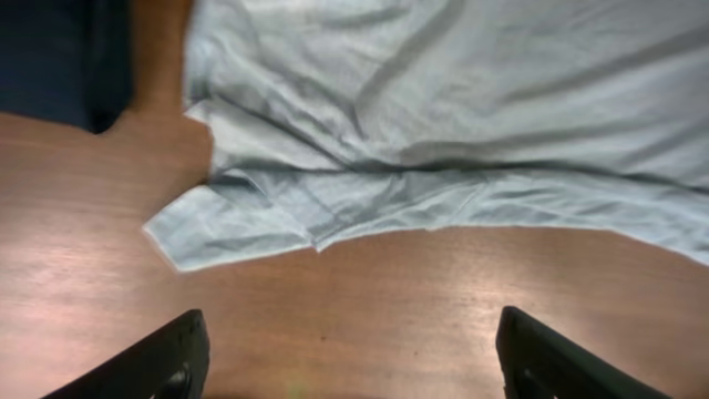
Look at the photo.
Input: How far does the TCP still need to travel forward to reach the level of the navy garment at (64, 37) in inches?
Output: Looks like 4.6 inches.
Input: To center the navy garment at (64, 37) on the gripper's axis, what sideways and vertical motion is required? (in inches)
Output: It's 5.5 inches left and 2.6 inches up in the gripper's frame.
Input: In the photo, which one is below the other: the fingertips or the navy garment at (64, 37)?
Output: In the photo, the fingertips are below the navy garment at (64, 37).
